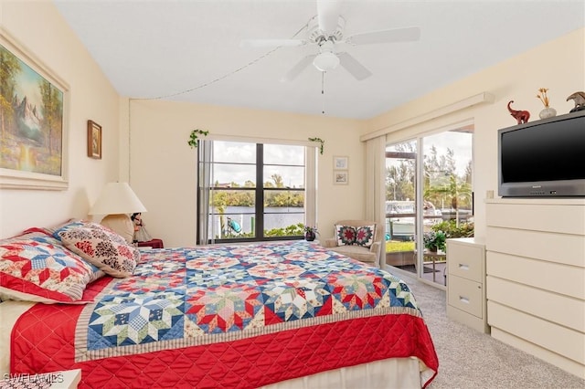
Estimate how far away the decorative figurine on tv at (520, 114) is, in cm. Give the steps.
Edge pixels: (506, 105), (528, 121)
Physical size ≈ 23.3 cm
Size in the image = √((528 − 506)² + (121 − 105)²) = 27 px
Focal length ≈ 310 px
Depth = focal length × physical size / size in the image = 310 × 23.3 / 27 = 267.5 cm
